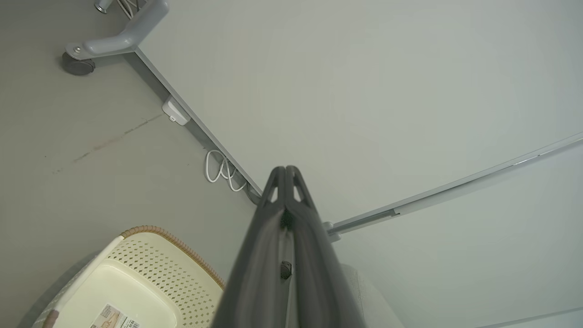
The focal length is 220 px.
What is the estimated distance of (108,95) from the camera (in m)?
0.584

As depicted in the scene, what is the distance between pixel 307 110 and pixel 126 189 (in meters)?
0.531

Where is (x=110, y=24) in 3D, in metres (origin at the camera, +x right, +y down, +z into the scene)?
(-0.593, -0.438, 0.691)

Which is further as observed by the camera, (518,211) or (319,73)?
(518,211)

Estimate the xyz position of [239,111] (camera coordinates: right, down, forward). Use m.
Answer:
(-0.168, -0.152, 0.722)

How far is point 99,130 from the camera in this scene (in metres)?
0.526

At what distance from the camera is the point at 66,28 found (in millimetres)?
556

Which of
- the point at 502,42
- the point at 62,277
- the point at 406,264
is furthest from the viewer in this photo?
the point at 406,264

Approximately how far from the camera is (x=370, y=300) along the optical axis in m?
0.613

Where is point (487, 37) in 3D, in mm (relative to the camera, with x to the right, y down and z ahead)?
(507, -312, 544)

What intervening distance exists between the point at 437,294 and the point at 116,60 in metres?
1.697

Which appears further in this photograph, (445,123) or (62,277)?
(445,123)

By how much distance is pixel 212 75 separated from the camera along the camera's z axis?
0.670 metres

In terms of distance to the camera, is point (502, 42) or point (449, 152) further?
point (449, 152)

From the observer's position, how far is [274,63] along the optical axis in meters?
0.633

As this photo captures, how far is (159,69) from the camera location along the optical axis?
67.7 cm

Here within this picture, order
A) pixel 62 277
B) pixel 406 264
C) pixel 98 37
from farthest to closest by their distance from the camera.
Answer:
pixel 406 264 > pixel 98 37 > pixel 62 277

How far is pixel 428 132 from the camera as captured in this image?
692 millimetres

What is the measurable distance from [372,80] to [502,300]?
4.457 ft

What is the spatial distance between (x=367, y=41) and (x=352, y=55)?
0.166ft

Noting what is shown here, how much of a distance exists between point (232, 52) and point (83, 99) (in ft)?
1.296

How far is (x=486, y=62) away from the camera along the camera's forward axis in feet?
1.881

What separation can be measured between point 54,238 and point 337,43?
74.8cm
